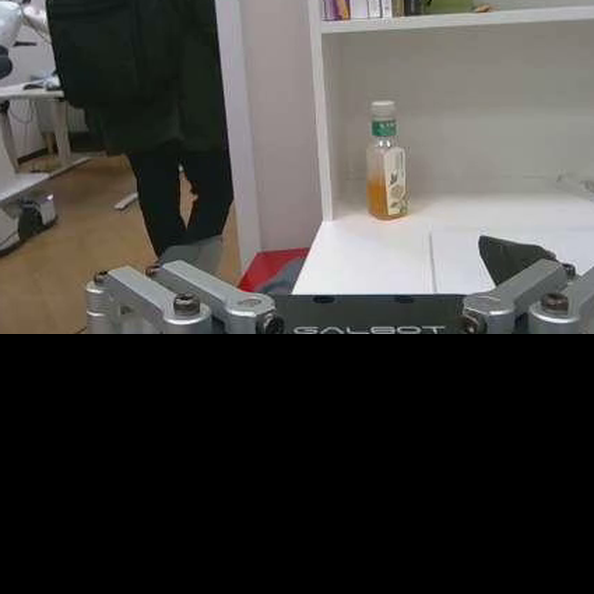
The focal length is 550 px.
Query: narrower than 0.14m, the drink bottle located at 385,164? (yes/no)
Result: Yes
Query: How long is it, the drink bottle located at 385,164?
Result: 0.20m
